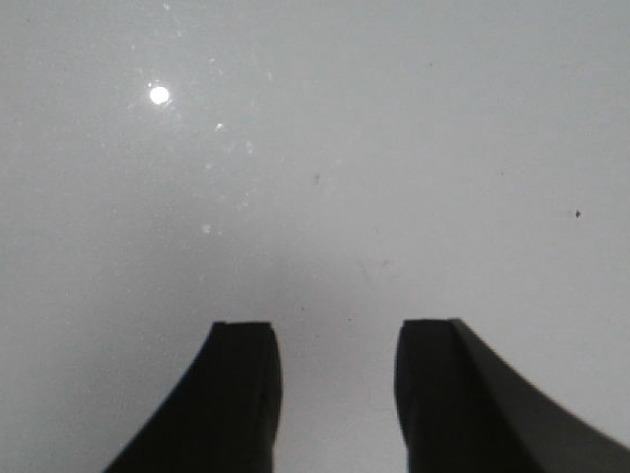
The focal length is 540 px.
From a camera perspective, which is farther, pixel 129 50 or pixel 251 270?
pixel 129 50

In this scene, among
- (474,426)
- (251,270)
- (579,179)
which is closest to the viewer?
(474,426)

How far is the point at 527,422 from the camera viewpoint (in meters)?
0.073

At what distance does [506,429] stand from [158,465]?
1.80 inches

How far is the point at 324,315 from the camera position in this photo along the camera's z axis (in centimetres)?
28.7

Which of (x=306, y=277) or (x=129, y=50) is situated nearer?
(x=306, y=277)

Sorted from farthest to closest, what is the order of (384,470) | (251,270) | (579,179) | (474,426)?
(579,179) > (251,270) > (384,470) > (474,426)

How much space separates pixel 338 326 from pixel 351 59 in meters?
0.164

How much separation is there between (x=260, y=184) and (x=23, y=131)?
13.6cm

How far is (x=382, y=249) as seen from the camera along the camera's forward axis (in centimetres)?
29.8

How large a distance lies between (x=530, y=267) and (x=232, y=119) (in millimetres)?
189

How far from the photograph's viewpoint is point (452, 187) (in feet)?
1.022

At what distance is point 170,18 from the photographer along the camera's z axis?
33.5cm

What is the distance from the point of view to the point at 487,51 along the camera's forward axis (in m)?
0.340

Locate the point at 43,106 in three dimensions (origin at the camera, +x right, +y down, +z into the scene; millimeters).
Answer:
(-155, -75, 313)

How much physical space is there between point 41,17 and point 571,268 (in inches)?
13.58

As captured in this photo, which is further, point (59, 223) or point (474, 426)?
point (59, 223)

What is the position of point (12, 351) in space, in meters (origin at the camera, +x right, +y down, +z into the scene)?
(-0.149, 0.056, 0.274)

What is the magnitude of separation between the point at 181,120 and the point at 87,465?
7.27 inches

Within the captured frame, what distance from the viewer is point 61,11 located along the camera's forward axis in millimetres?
333

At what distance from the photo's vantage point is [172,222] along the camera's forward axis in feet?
0.974

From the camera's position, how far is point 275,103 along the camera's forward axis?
32.2 centimetres

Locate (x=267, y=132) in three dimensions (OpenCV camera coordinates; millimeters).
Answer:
(-28, -61, 316)
